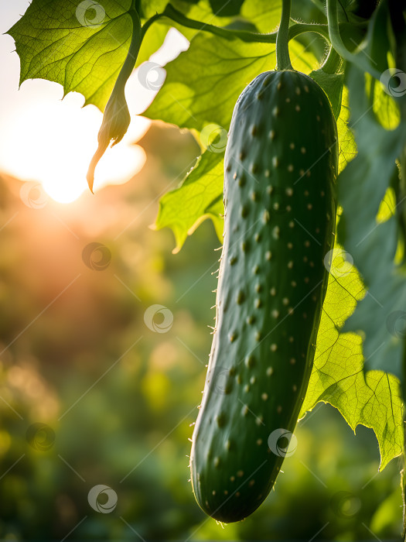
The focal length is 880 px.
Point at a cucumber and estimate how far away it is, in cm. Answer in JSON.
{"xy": [264, 289], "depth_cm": 30.7}
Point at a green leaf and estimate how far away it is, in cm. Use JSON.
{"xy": [348, 367], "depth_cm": 36.4}
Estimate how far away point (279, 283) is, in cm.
30.5
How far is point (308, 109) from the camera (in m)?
0.318
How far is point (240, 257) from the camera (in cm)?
31.8
